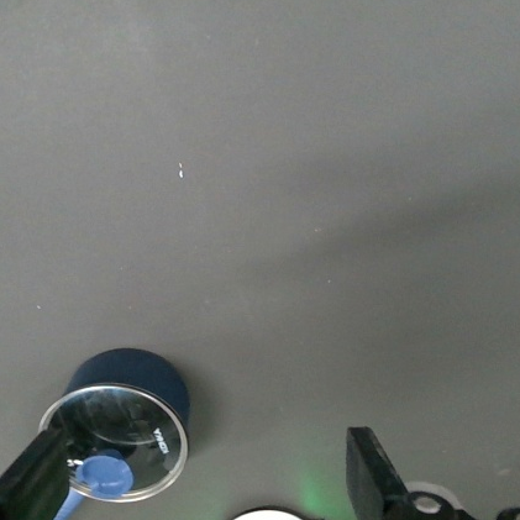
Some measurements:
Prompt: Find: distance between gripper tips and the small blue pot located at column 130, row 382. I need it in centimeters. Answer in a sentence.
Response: The separation between the fingertips and the small blue pot measures 38.8 cm.

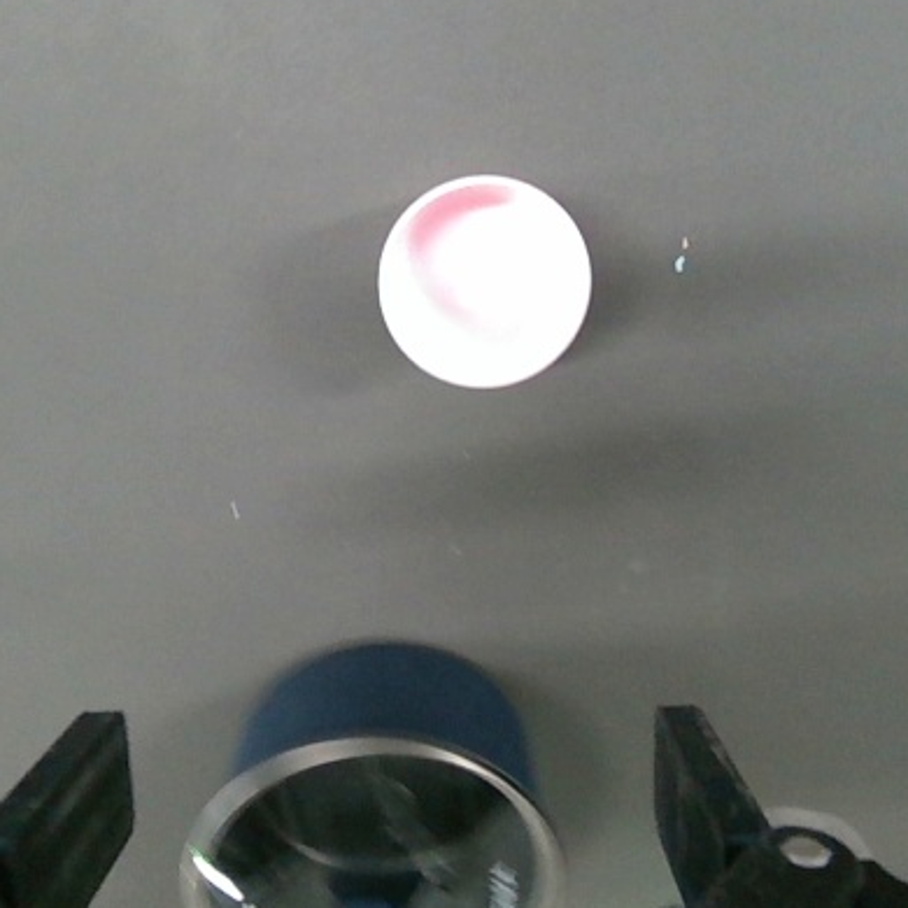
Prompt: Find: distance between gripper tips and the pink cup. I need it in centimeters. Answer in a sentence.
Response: The separation between the fingertips and the pink cup measures 26.7 cm.

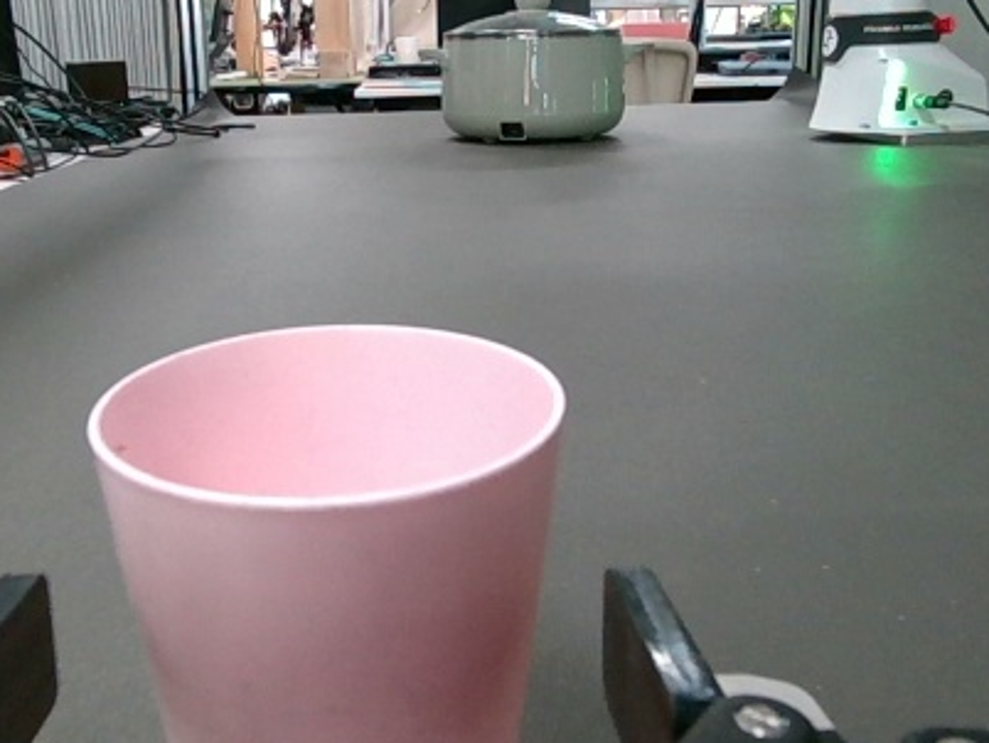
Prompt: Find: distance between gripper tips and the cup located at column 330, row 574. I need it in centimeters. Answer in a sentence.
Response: The separation between the fingertips and the cup located at column 330, row 574 measures 5.0 cm.

